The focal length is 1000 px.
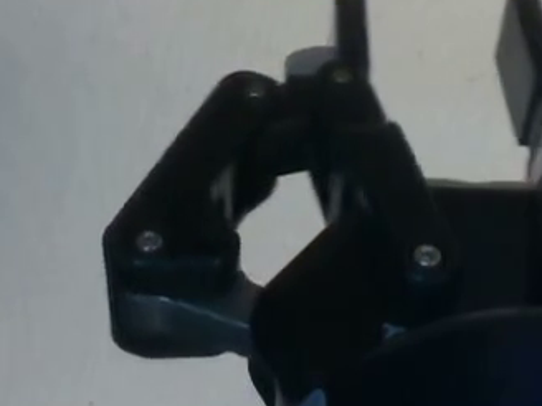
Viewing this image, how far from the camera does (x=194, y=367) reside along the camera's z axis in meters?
0.65

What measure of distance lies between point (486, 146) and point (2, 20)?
0.27m

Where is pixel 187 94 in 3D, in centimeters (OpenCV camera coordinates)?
(-4.4, -5.7, 53.1)

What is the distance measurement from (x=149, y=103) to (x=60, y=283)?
0.13 meters

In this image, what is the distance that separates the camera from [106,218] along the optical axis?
57.3cm

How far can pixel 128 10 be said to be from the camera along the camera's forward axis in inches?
19.72

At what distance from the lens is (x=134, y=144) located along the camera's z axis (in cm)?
54.6

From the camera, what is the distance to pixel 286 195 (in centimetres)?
57.5

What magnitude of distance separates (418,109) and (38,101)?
203 mm

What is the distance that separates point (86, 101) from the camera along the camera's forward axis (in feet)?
1.73

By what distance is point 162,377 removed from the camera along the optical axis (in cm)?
64.8

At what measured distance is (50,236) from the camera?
57.8 cm

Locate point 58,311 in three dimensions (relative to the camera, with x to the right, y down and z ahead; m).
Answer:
(-0.128, 0.065, 0.610)

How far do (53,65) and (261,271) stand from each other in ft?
0.58

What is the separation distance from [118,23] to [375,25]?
0.13 meters

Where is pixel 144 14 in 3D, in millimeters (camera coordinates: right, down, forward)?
(-63, -95, 503)

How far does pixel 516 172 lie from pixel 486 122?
0.04 meters

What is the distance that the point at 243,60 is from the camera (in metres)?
0.52
